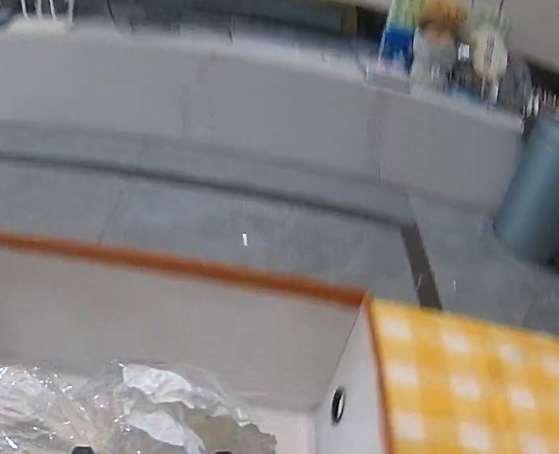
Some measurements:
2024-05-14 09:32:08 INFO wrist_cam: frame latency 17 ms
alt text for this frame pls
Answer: A tilted, blurry view of an open box with crinkled clear plastic inside, on a grey tiled floor.
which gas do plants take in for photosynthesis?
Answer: carbon dioxide
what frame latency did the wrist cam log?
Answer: 17 ms
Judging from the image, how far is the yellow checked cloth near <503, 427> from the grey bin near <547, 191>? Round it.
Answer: 1.2 metres
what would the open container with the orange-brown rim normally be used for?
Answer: storing or carrying things
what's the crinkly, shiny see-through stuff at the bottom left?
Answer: clear plastic wrapping
